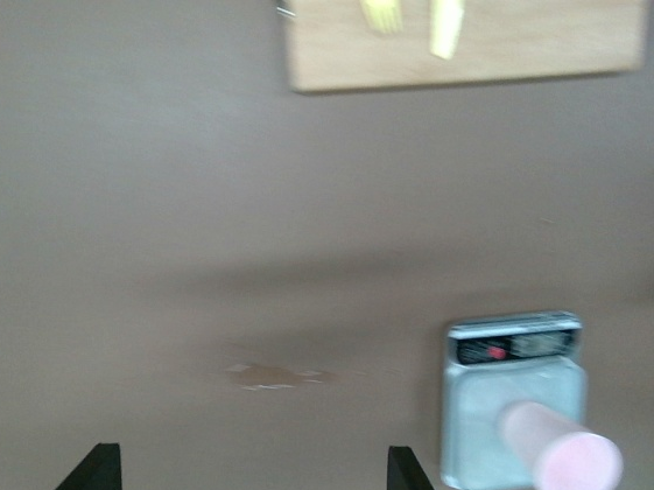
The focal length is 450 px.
Which way is the small kitchen scale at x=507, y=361 from the gripper, left or right?
[1] right [2] left

[1]

Ignoring left-right and up-down, how far ahead of the fingers along the tool axis is the pink cup?
[1] 3 cm [2] 22 cm [3] 12 cm [4] 6 cm

[2]

How far must I push the gripper forward so the fingertips line up with the small kitchen scale?
[1] 46 cm [2] 31 cm

[2]

From the wrist camera's point of view, how high or low is the pink cup relative to the gripper's aim?
[1] down: 12 cm [2] up: 12 cm

[1]

how much left or right till im lined up with the pink cup
[1] left: 27 cm [2] right: 27 cm

[2]

